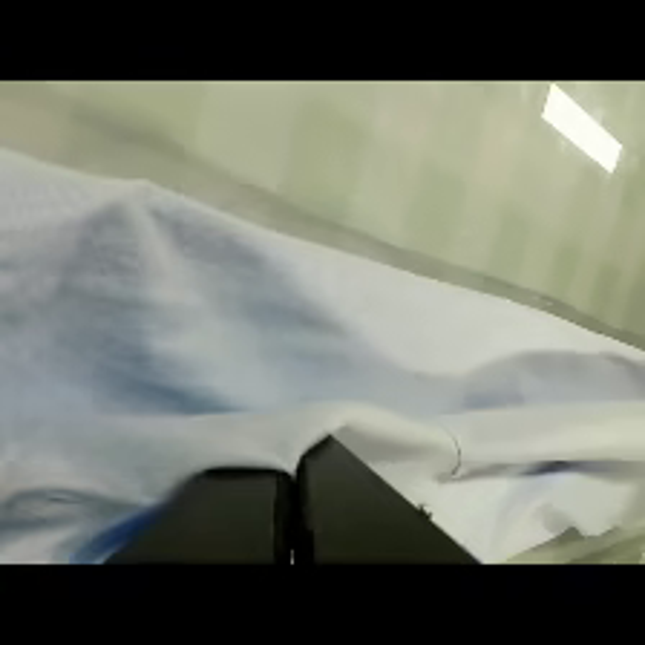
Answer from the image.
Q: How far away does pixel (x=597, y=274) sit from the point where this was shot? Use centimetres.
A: 45.4 centimetres.
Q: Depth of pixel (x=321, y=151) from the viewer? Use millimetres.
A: 250 millimetres.
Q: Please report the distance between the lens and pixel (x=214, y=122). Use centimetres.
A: 21.4 centimetres.
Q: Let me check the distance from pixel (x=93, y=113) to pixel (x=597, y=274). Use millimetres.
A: 368 millimetres.
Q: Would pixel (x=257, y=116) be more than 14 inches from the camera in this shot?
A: No.
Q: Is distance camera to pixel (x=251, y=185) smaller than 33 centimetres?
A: Yes.
